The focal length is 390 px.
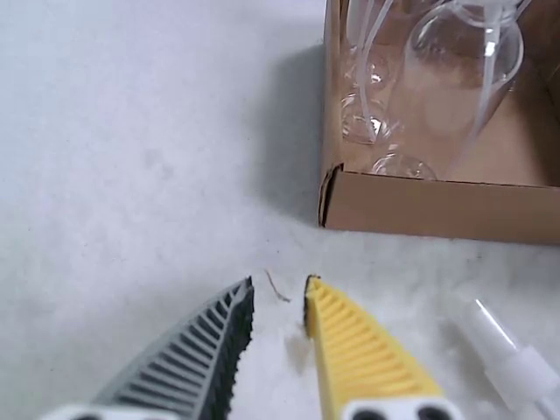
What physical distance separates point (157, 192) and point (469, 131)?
0.614 ft

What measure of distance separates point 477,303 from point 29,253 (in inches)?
8.56

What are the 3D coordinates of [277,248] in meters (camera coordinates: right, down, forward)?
(-0.002, 0.019, 0.199)

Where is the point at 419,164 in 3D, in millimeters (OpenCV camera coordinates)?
(82, -28, 234)

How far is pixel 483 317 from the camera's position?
178 millimetres

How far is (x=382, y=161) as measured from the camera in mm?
234

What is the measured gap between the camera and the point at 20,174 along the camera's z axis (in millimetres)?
221

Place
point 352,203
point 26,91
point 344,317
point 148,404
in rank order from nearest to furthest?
1. point 148,404
2. point 344,317
3. point 352,203
4. point 26,91

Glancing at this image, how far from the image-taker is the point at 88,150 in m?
0.23

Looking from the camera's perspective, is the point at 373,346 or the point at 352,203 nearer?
the point at 373,346

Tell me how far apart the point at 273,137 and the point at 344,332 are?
5.91 inches

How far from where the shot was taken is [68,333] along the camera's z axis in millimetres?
178

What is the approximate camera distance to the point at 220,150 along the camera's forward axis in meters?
0.23

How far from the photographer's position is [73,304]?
0.18 metres

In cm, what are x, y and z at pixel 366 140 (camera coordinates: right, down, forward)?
(5.1, -4.3, 24.0)

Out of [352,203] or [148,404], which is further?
[352,203]

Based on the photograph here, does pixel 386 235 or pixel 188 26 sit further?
pixel 188 26

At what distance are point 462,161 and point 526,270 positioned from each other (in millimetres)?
74

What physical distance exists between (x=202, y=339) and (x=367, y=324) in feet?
0.14

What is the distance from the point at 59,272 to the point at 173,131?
0.10 metres

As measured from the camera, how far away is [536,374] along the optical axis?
6.37 inches

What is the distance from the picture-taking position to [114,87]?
25.5 centimetres

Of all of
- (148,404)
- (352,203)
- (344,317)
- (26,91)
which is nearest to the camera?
(148,404)
